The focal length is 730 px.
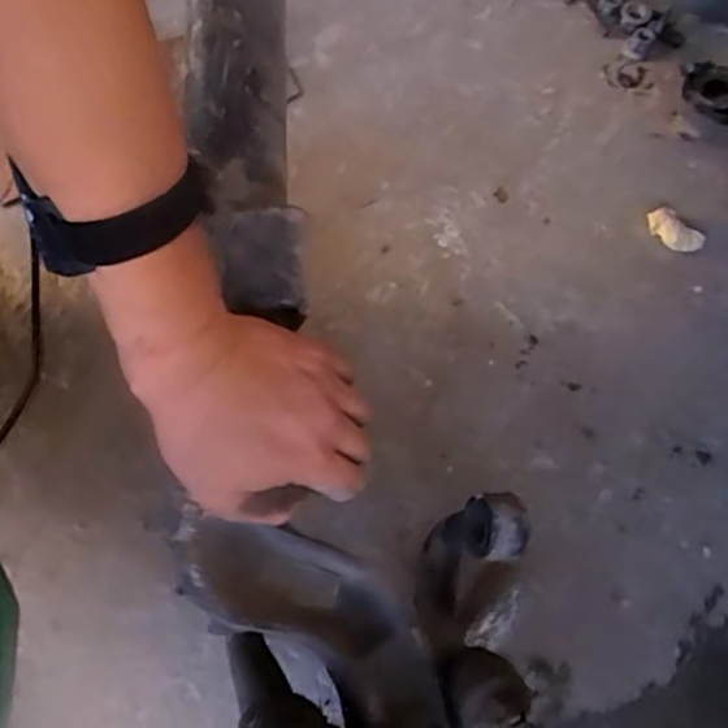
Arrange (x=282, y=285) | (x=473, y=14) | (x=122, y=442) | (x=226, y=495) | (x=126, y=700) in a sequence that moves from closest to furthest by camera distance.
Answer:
(x=226, y=495) → (x=282, y=285) → (x=126, y=700) → (x=122, y=442) → (x=473, y=14)

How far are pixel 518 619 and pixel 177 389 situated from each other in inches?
12.00

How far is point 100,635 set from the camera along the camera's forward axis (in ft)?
1.743

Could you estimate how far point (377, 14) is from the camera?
2.398 ft

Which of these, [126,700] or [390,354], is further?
[390,354]

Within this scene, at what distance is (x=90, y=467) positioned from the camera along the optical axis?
1.879 ft

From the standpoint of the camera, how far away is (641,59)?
741 millimetres

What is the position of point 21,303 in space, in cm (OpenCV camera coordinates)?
(-29.5, -5.2, 62.7)

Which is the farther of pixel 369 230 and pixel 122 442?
pixel 369 230

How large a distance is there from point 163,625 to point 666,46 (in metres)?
0.731

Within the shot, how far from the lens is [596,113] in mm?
720

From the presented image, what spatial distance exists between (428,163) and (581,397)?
0.259 meters

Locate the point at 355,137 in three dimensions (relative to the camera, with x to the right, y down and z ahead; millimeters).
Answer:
(-8, -216, 693)

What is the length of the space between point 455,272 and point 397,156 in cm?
13.1

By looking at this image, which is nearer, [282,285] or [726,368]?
[282,285]

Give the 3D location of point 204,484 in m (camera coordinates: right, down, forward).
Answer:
(-0.081, 0.061, 0.371)

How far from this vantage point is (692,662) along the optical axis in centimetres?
53.1

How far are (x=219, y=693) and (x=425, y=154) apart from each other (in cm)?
49.2

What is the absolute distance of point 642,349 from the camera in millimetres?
627

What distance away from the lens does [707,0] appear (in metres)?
0.785

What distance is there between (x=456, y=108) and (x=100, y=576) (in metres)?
0.525

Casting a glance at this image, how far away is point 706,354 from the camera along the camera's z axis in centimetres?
62.7

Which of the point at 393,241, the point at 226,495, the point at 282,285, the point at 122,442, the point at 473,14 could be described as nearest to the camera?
the point at 226,495
